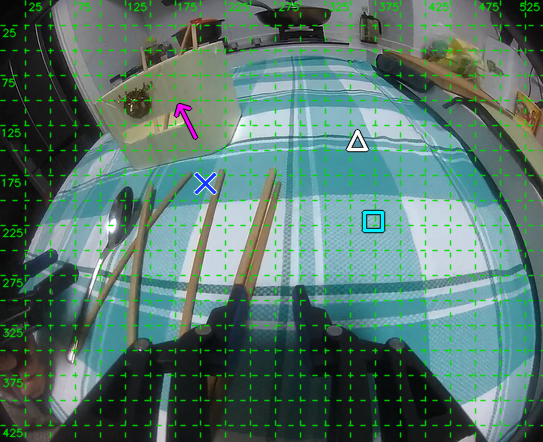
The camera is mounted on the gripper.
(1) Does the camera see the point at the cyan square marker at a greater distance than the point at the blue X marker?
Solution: No.
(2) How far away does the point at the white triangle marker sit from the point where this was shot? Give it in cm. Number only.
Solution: 19.9
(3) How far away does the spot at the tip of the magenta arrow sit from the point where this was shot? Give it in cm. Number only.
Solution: 16.6
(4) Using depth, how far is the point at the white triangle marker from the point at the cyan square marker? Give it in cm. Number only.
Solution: 11.3
